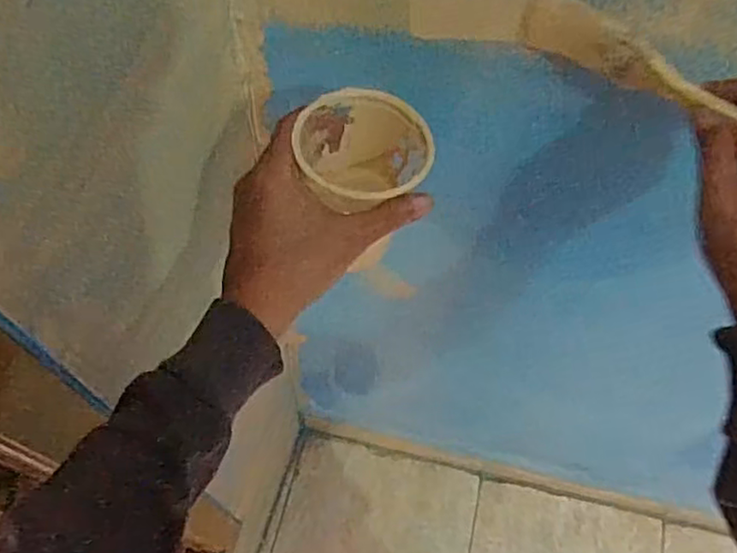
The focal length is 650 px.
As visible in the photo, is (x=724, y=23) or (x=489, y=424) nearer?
(x=724, y=23)

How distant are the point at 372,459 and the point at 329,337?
16.61 inches

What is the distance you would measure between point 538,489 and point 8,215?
1.28 m

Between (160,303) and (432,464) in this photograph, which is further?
(432,464)

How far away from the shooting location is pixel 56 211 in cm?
33.9

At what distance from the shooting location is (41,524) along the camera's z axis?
31.7cm

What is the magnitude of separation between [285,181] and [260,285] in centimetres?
6.6

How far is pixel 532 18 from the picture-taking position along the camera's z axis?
1.362 ft

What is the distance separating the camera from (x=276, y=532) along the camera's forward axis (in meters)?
1.33

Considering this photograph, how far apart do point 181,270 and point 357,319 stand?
1.948 feet

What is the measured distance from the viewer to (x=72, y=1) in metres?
0.30

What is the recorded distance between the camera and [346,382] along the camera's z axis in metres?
1.15

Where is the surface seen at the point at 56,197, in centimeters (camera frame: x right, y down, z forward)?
(-16.2, -4.1, 33.5)

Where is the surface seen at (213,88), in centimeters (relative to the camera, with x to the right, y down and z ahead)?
(-11.7, -14.2, 48.8)

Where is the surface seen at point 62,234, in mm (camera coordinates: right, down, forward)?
(-166, -23, 352)

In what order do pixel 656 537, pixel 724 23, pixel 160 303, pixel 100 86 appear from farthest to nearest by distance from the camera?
pixel 656 537 > pixel 160 303 > pixel 724 23 > pixel 100 86

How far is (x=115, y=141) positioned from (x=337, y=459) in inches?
43.51

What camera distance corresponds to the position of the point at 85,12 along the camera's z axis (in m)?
0.32

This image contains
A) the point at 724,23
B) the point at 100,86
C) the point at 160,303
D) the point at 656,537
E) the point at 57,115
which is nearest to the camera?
the point at 57,115

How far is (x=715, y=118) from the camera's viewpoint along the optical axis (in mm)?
372

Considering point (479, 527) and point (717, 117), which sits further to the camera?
point (479, 527)

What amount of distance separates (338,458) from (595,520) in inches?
21.72

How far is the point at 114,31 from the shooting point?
1.138 feet
